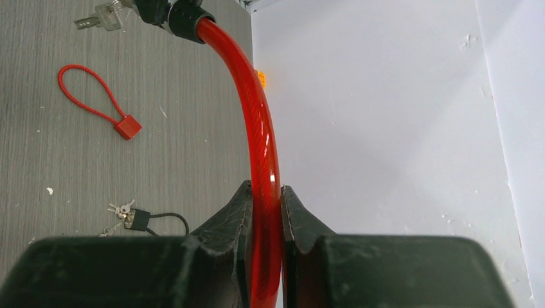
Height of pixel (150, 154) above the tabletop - 0 mm
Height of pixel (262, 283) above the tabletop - 396 mm
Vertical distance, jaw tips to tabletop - 378 mm
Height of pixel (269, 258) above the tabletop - 398 mm
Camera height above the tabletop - 457 mm
